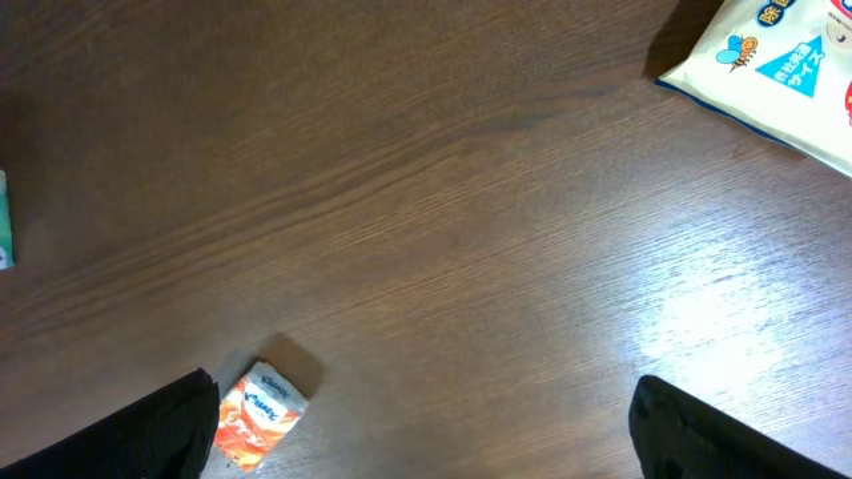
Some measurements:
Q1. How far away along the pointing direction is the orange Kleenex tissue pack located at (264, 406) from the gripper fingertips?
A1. 17.7 cm in the pointing direction.

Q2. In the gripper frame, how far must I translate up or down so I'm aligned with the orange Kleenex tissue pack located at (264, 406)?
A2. Go 18.6 cm down.

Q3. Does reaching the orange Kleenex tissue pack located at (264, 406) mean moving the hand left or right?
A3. left

